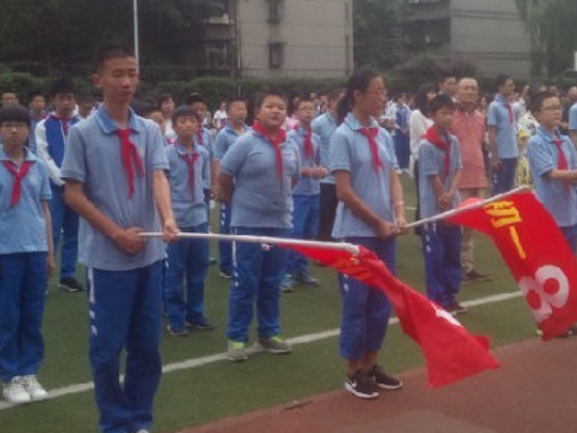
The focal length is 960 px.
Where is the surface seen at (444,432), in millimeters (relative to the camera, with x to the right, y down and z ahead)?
(856, 1179, 5351)

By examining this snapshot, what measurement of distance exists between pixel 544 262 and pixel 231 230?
7.87 ft

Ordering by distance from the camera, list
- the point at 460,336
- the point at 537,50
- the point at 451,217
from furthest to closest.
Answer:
the point at 537,50
the point at 451,217
the point at 460,336

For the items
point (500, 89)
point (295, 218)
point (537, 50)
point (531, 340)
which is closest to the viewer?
point (531, 340)

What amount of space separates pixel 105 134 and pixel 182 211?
3.27 metres

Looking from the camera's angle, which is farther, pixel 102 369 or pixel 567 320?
pixel 567 320

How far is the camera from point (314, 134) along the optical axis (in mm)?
10177

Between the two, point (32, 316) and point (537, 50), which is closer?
point (32, 316)

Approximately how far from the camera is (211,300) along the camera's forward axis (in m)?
9.38

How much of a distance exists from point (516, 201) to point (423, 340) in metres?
1.74

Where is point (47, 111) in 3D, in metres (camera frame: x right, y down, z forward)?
(-2.96, -1.30, 11.72)

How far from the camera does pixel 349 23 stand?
4936 centimetres

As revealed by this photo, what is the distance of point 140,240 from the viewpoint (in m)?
4.76

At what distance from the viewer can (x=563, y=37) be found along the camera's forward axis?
37971mm

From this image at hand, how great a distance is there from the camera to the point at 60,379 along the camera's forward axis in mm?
6561

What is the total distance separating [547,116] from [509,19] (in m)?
49.6

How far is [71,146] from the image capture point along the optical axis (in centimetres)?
486

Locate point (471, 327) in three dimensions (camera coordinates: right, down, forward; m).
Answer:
(1.50, 0.90, 7.88)

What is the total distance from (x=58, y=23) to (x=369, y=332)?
121 ft

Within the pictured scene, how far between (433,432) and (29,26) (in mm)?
37927

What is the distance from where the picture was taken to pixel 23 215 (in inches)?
244

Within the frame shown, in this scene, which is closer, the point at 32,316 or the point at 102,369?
the point at 102,369

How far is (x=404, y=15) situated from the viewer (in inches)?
2150
